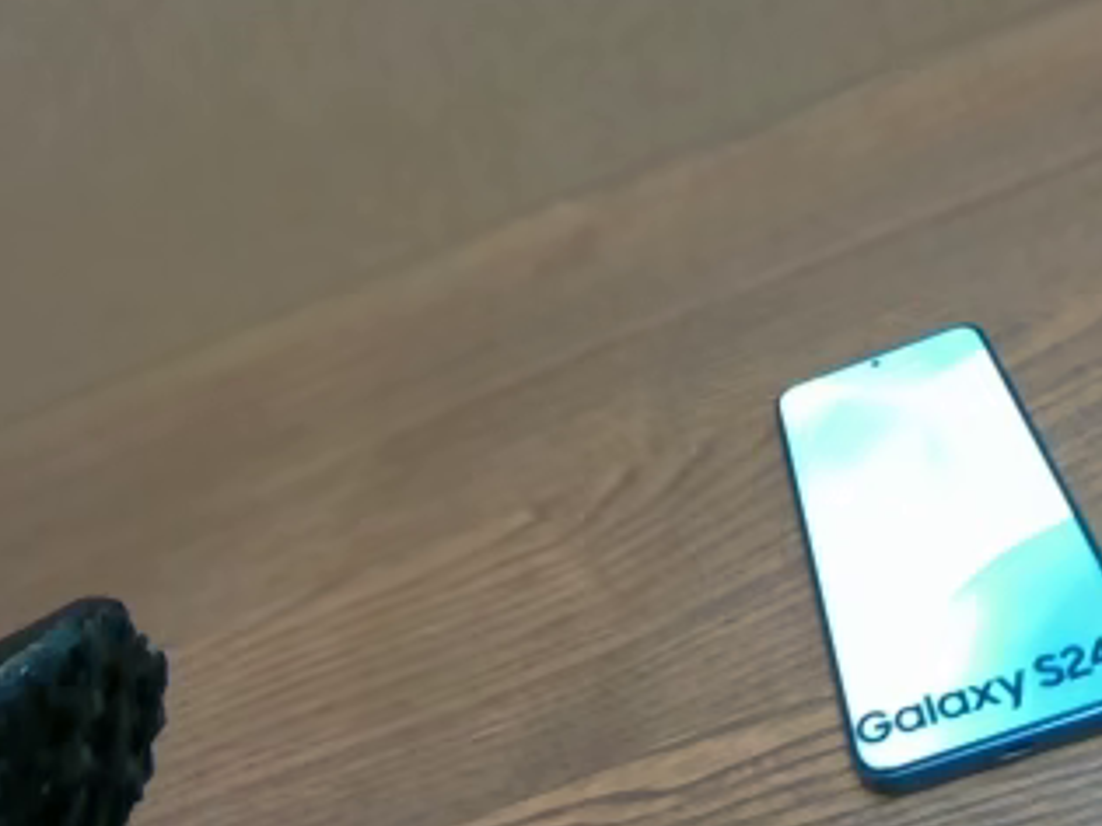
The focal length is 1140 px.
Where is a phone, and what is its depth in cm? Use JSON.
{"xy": [995, 659], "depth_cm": 27.8}
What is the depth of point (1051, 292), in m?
0.407
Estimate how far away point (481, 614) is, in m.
0.375
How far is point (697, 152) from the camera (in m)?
0.625
